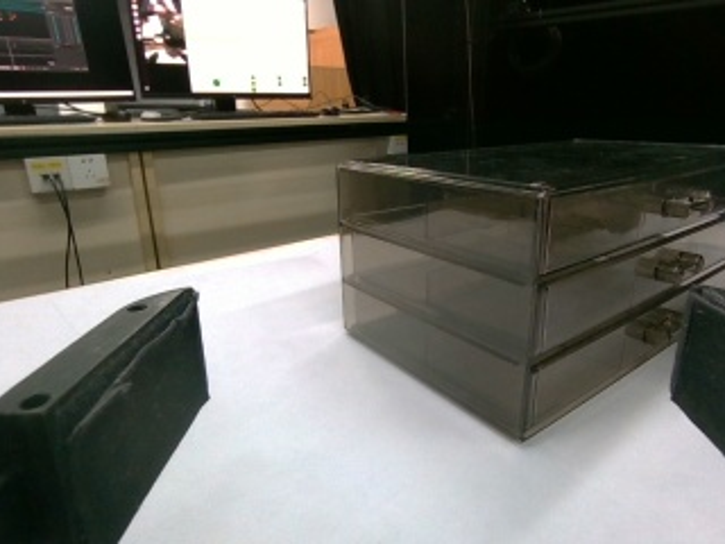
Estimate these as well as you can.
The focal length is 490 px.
**In this picture, how far from the camera is the point at (66, 302)?**
Approximately 363 mm.

**In this picture, how far from the camera is the point at (592, 391)?**
Approximately 230 mm.

**In this picture, how far from the camera is the point at (73, 354)?**
Approximately 68 mm.

